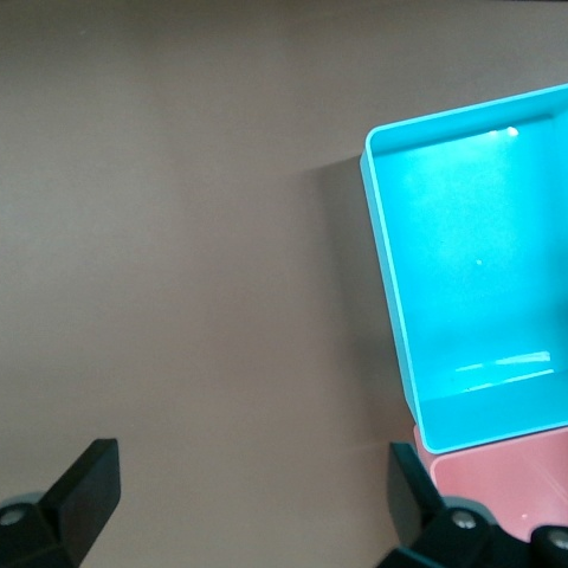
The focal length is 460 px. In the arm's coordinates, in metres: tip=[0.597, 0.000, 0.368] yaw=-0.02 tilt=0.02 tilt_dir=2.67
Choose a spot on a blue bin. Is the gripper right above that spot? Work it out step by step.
Blue bin: pixel (382, 249)
Where the gripper would land: (280, 302)
Offset right in the image ≈ 0.107 m
Offset up in the image ≈ 0.063 m
Image right, in the arm's axes = (cos(yaw), sin(yaw)) = (cos(-0.02), sin(-0.02)) = (1.000, -0.020)
Image up, in the arm's axes = (-sin(yaw), cos(yaw)) = (0.020, 1.000)
Move = offset right × image right + offset up × image up = 0.107 × (1.000, -0.020) + 0.063 × (0.020, 1.000) = (0.108, 0.061) m
Target = tip + move = (0.597, 0.000) + (0.108, 0.061) = (0.705, 0.061) m
Distance to move = √(0.108² + 0.061²) = 0.124 m
Lined up (within 0.02 m)? 0.124 ≥ 0.02, so no
